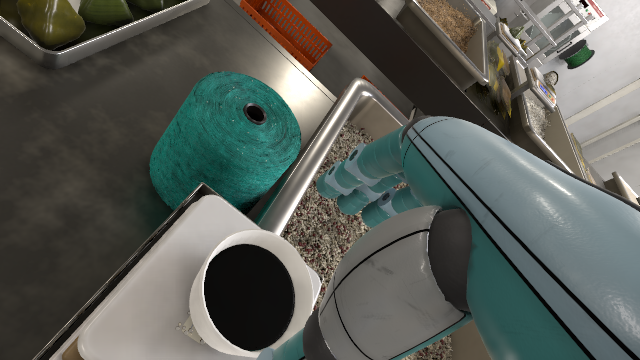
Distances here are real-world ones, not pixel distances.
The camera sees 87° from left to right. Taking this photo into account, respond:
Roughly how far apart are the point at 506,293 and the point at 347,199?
174 millimetres

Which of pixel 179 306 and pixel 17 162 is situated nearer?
pixel 179 306

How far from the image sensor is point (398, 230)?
9.1cm

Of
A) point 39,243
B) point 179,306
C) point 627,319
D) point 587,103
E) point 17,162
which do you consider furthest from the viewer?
point 587,103

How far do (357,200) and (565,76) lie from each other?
614.8cm

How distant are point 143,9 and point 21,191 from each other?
39.7 cm

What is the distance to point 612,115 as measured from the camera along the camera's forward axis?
5.089m

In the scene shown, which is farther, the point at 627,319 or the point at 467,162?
the point at 467,162

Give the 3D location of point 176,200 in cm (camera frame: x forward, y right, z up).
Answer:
(45.3, -19.2, -2.7)

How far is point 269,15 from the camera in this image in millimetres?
1965

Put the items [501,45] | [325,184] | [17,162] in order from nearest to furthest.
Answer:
1. [325,184]
2. [17,162]
3. [501,45]

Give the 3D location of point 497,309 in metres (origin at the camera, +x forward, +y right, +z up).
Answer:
(0.066, 0.035, -0.025)

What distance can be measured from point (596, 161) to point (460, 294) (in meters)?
6.460

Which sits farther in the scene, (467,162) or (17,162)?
(17,162)

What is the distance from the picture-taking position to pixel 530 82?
167.9cm

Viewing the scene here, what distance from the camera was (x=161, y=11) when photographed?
0.593 meters

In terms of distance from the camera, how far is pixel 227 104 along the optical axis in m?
0.410

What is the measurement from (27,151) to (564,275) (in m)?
0.521

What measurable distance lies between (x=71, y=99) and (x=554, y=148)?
236.4 cm

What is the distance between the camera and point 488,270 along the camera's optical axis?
0.231ft

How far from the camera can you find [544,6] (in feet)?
13.552

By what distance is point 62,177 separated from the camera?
410 millimetres

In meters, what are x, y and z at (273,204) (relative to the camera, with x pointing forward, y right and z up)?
(0.453, -0.062, -0.033)
